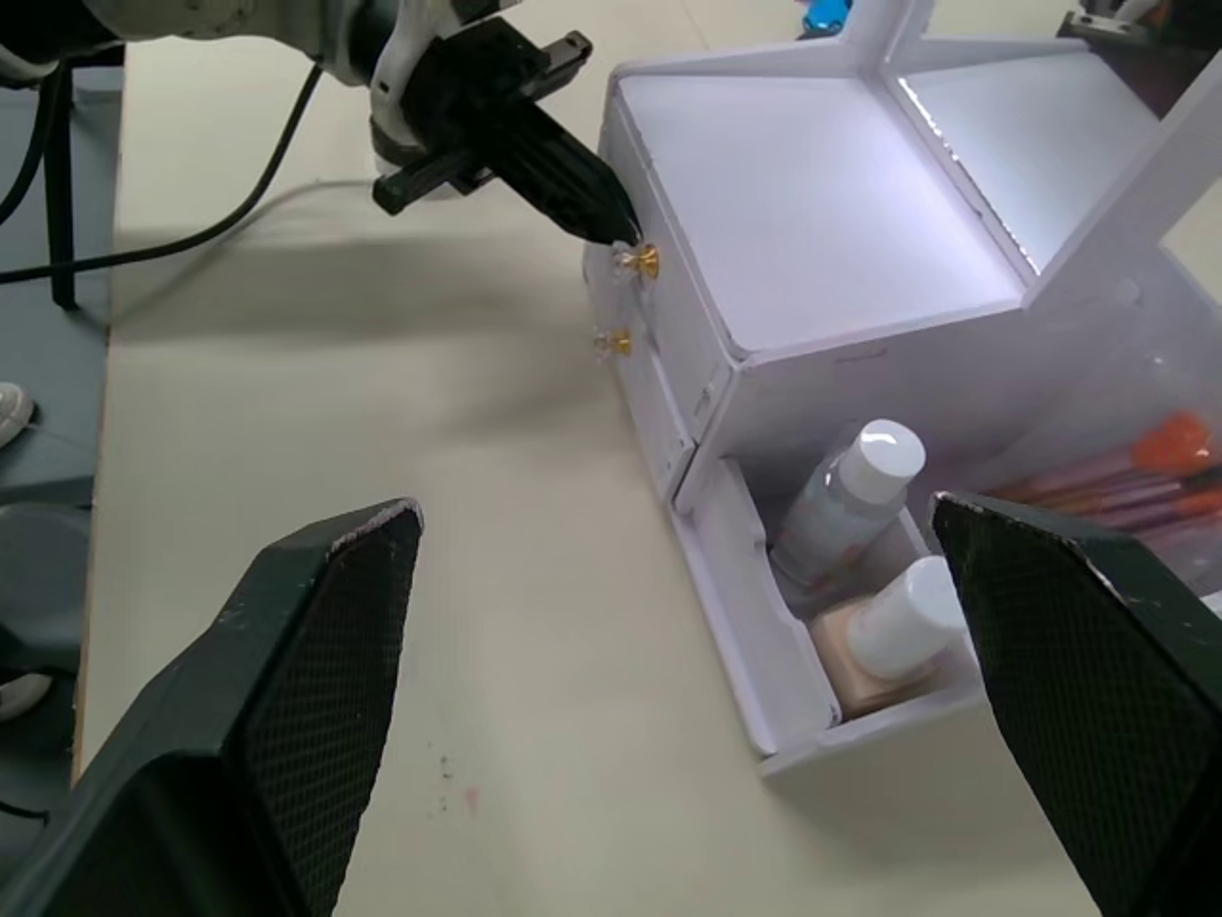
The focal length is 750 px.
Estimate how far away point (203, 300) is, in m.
0.367
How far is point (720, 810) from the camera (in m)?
0.282
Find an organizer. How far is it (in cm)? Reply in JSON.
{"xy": [860, 256], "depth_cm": 27.7}
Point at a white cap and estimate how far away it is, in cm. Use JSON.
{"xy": [909, 621], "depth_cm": 21.3}
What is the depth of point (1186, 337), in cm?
28.2
